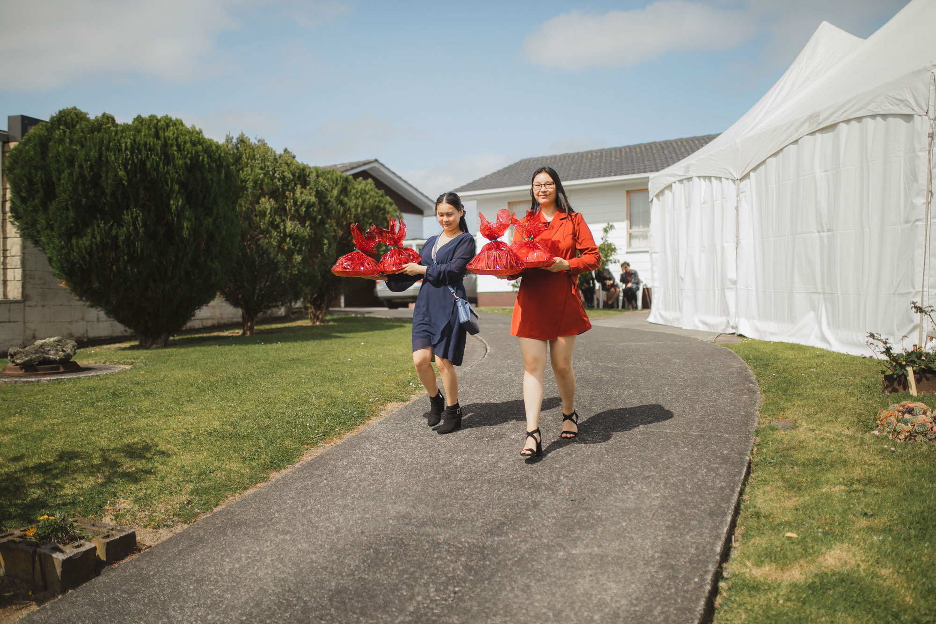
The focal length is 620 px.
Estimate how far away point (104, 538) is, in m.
3.408
